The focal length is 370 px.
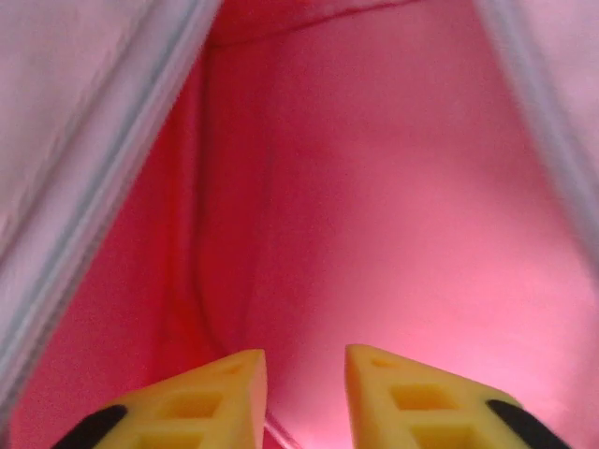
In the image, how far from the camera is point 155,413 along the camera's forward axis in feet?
0.206

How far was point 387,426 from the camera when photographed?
57mm

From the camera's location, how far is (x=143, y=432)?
0.190 feet

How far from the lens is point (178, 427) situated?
0.059m

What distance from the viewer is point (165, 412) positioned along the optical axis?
66 mm

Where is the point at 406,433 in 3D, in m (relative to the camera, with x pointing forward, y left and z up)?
(0.056, -0.016, -0.032)

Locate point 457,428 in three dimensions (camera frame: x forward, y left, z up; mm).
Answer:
(59, -25, -33)

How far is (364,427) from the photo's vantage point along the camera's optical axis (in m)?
0.070

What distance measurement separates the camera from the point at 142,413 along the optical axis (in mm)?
62

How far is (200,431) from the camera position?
0.058 m

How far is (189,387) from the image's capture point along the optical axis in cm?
7.2

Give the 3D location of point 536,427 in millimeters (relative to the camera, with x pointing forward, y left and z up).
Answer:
(56, -37, -31)
